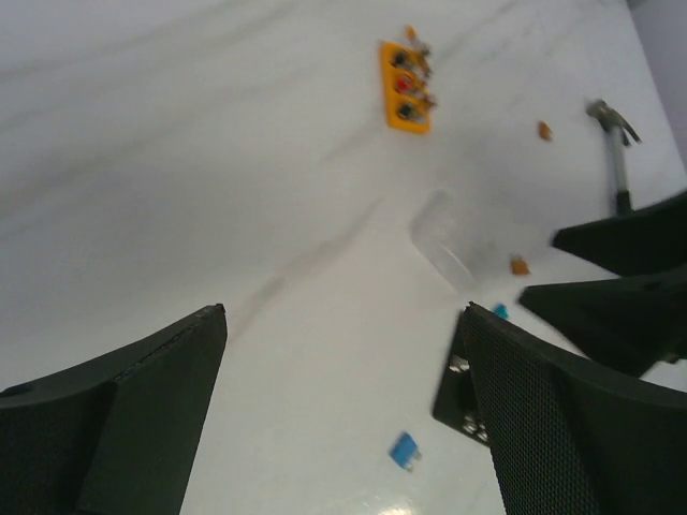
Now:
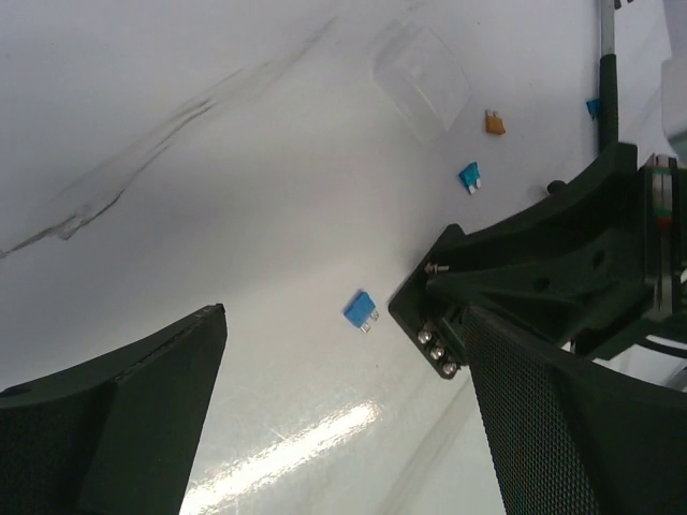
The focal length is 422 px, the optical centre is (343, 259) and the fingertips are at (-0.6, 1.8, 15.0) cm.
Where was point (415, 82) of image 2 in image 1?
[443, 243]
